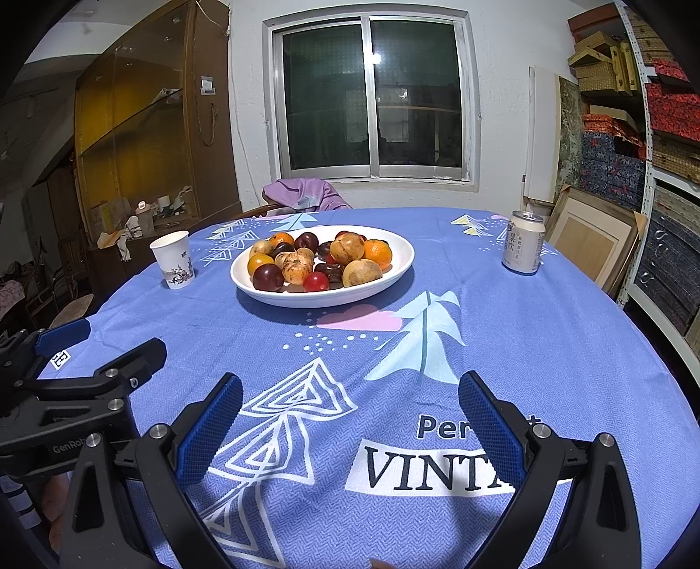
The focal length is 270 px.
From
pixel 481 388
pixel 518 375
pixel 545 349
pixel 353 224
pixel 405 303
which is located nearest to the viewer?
pixel 481 388

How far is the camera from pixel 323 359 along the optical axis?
0.800ft

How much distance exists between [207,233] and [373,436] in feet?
2.24

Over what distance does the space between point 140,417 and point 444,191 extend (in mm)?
1541

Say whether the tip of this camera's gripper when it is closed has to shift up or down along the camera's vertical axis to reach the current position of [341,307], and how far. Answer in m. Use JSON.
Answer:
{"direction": "up", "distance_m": 0.027}

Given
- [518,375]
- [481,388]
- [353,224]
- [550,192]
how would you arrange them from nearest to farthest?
1. [481,388]
2. [518,375]
3. [353,224]
4. [550,192]

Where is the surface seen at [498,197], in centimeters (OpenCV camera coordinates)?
(84.1, -58.1, 129.6)

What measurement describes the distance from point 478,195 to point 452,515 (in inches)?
60.83

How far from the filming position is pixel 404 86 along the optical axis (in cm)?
115.7

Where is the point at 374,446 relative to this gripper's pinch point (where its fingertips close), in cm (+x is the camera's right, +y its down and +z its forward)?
(1.5, 6.5, 3.5)

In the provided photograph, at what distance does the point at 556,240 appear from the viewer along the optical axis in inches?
45.03

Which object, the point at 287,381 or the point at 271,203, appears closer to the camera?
the point at 287,381

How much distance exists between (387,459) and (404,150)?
1.57 metres

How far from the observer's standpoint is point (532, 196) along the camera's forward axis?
1.22 m

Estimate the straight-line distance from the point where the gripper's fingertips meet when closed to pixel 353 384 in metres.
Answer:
0.09

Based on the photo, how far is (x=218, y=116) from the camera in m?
1.08

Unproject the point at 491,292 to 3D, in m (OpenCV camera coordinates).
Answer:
(0.186, -0.008, 0.326)

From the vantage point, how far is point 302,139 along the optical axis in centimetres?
141.4

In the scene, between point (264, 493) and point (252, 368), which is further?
point (252, 368)

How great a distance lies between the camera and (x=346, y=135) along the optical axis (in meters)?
1.37

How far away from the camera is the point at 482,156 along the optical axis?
120.1cm

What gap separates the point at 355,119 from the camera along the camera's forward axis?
1310mm

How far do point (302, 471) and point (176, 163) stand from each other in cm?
181.4

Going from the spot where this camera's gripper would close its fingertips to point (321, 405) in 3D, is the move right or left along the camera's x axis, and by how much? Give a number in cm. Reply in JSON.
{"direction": "left", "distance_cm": 2.4}

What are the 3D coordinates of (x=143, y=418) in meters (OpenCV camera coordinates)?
(-0.190, 0.110, 0.173)

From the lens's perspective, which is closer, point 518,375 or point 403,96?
point 518,375

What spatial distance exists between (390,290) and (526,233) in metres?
0.23
